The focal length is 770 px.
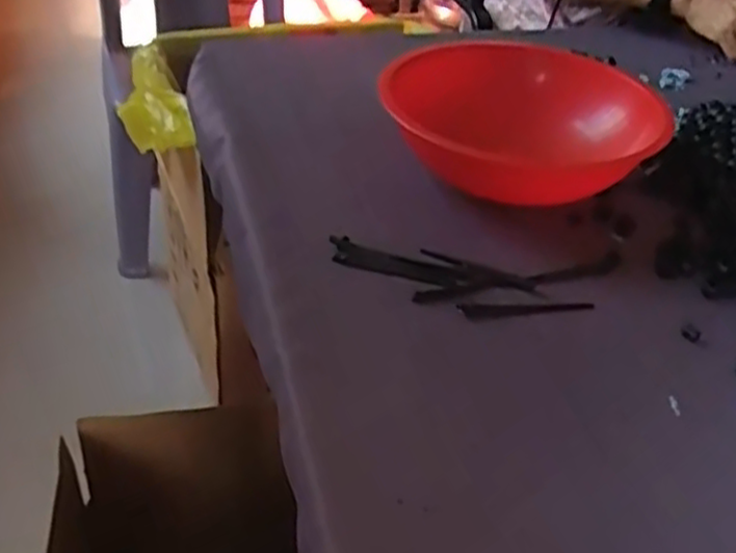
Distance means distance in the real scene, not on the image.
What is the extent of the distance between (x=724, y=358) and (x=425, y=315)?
0.210m

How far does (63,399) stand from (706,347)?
1344 mm

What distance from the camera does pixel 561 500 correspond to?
42.5 centimetres

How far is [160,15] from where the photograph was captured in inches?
70.95

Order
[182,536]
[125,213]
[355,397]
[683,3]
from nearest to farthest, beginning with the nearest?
1. [355,397]
2. [182,536]
3. [683,3]
4. [125,213]

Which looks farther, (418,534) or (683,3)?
(683,3)

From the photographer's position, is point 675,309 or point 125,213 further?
point 125,213

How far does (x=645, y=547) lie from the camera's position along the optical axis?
0.405 metres

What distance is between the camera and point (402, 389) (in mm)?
498

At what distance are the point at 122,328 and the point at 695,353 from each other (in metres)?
1.215

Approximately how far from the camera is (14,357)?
148.4cm

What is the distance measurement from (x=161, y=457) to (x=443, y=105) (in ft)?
1.441

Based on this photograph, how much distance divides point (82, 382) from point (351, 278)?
44.79 inches

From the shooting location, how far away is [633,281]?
61.5 cm

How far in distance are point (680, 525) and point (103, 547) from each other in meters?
0.580

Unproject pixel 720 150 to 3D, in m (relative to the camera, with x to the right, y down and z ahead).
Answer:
(0.332, -0.119, 0.729)

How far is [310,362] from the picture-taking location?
1.664 feet

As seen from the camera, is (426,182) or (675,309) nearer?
(675,309)

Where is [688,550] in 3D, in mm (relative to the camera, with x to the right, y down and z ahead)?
(169, 144, 407)

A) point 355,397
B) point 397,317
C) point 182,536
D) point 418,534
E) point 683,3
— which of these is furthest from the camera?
point 683,3

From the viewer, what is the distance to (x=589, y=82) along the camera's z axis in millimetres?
739

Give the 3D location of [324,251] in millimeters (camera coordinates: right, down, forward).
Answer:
(-34, -20, 606)

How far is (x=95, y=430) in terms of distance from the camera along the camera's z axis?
29.27 inches
